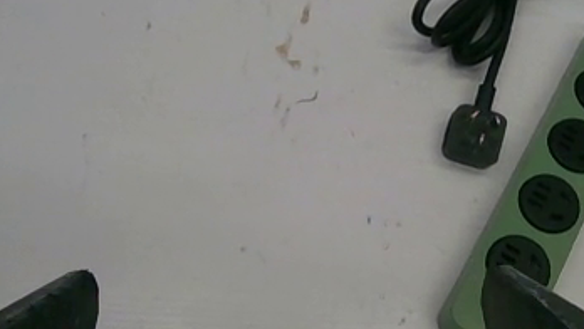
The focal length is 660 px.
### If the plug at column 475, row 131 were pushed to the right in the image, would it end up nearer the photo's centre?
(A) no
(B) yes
A

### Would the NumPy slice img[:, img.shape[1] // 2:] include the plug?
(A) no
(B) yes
B

